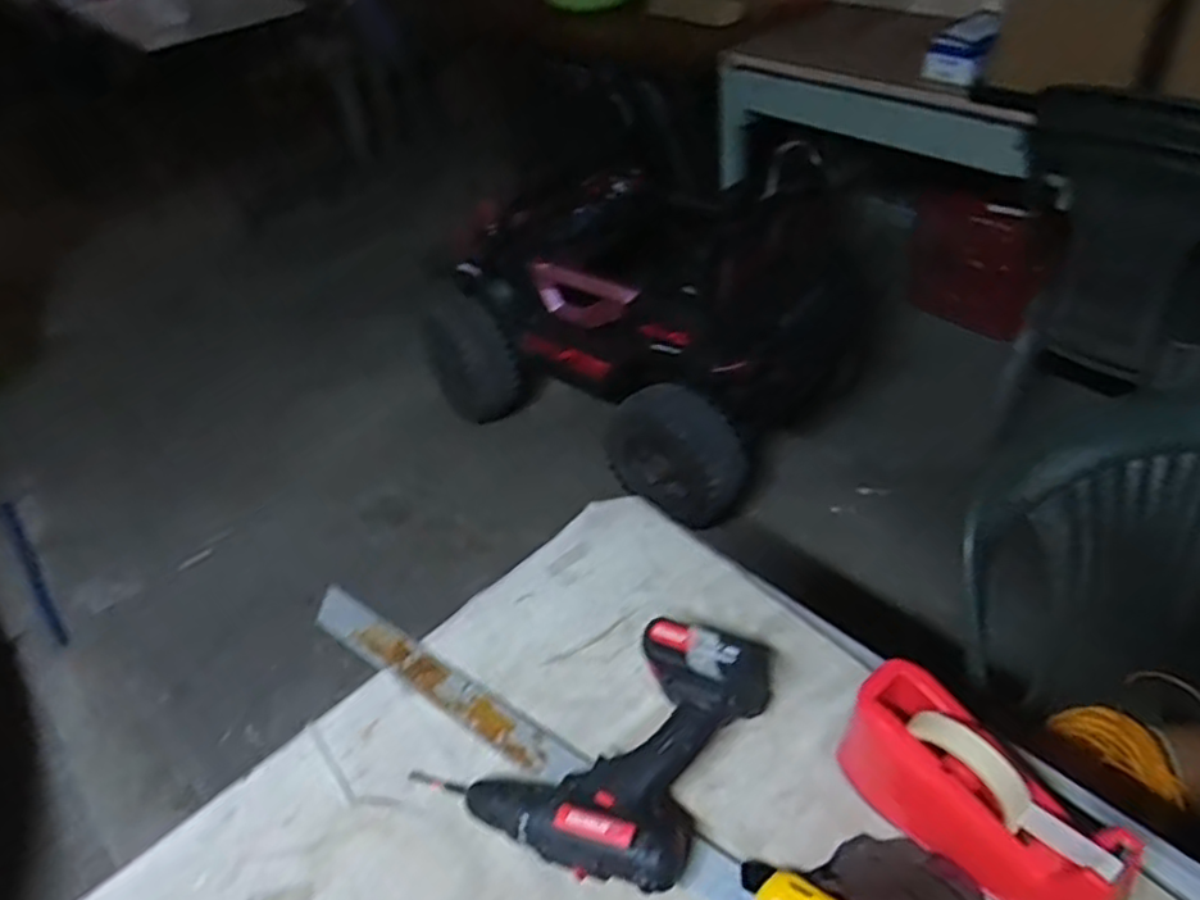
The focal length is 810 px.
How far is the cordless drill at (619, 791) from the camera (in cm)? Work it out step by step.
Opposite edges: (664, 617), (545, 861)
Physical size ≈ 23.4 cm
Size in the image = sqrt((664 - 545)^2 + (861 - 617)^2) = 271 px
Depth = focal length * physical size / size in the image = 810 * 23.4 / 271 = 69.9 cm
